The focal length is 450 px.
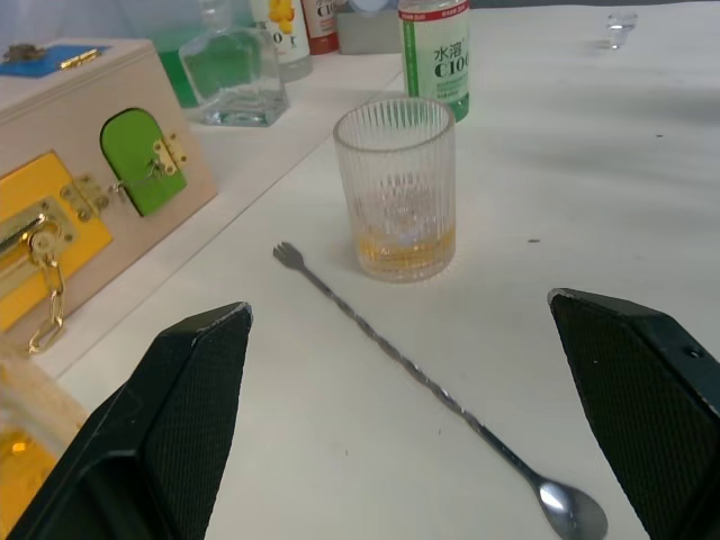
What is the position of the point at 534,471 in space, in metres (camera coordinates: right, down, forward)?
(0.075, 0.087, 0.187)

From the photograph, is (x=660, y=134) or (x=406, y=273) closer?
(x=406, y=273)

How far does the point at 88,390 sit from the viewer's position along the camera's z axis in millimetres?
260

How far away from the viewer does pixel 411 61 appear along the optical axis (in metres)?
0.390

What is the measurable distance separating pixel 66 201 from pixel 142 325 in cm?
9.2

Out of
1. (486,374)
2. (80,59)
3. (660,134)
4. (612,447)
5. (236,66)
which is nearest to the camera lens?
(612,447)

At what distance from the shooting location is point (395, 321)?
0.861 ft

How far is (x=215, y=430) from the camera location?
77mm

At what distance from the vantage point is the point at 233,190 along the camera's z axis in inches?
15.63

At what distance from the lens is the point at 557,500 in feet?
0.581

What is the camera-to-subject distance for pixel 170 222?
35.4cm

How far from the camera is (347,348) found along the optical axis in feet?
0.833

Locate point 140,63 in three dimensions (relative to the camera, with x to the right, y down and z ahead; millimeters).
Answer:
(-150, -140, 299)

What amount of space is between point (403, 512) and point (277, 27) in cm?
52.6

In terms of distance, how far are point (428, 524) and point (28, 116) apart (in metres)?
0.301

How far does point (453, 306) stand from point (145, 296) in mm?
214

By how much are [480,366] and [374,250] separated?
92mm

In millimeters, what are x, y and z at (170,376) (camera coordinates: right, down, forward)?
(-28, 16, 66)

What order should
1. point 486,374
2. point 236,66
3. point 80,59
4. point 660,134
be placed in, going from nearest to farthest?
1. point 486,374
2. point 80,59
3. point 660,134
4. point 236,66

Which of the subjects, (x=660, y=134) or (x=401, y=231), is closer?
(x=401, y=231)

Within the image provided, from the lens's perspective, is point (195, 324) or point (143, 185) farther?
point (143, 185)

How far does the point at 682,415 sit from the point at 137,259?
0.350 meters

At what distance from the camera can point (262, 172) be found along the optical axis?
0.413 m
